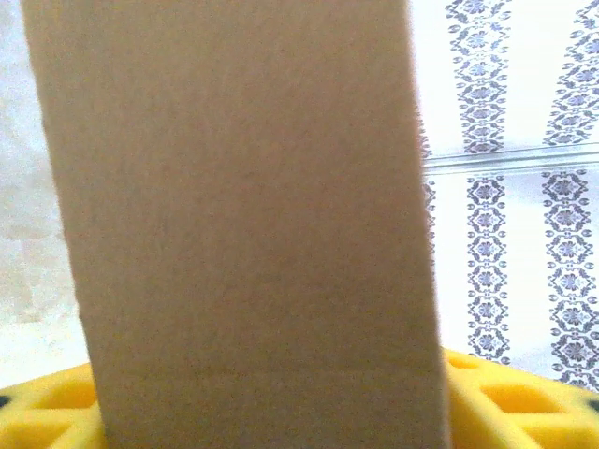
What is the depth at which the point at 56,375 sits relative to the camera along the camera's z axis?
72 millimetres

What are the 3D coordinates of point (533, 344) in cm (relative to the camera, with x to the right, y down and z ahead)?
(42.6, 20.8, 64.8)

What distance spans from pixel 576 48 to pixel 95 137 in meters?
0.615

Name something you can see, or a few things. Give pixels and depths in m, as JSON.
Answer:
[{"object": "cardboard panel", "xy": [244, 224], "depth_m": 0.053}]

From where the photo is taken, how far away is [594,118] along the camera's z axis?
0.600 meters

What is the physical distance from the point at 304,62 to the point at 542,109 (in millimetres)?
704

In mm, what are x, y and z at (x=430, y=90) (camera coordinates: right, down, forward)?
(219, -218, 581)

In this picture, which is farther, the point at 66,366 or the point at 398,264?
the point at 66,366

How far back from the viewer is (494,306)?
692 millimetres

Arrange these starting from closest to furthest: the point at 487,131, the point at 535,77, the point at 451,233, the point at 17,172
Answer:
the point at 17,172 < the point at 535,77 < the point at 487,131 < the point at 451,233

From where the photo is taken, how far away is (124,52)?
50 millimetres

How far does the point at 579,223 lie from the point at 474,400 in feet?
2.556

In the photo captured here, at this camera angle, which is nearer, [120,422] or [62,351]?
[120,422]

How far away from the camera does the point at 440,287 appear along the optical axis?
2.452 feet

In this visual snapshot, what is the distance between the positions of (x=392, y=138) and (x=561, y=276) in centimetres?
77.4

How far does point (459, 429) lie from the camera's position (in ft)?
0.222

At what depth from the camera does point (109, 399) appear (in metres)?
0.057

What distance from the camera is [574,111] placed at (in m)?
0.591
